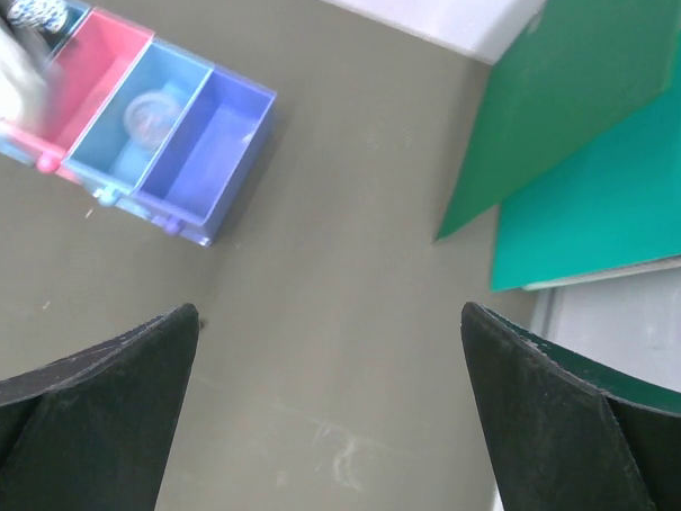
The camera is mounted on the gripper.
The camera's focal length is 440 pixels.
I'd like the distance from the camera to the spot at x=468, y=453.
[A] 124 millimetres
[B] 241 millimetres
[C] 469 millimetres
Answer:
C
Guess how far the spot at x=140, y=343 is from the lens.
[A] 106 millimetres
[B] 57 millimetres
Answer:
A
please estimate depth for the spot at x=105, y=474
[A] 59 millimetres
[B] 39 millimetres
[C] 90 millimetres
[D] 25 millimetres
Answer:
C
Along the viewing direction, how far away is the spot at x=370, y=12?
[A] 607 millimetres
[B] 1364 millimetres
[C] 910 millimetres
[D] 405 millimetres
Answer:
A
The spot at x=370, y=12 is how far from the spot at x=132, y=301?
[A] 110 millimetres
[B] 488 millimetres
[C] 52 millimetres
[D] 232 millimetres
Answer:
B
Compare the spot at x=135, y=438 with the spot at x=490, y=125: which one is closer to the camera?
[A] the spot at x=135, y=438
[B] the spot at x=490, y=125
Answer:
A
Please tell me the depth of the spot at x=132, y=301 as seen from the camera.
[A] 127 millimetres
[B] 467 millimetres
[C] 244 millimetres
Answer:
B
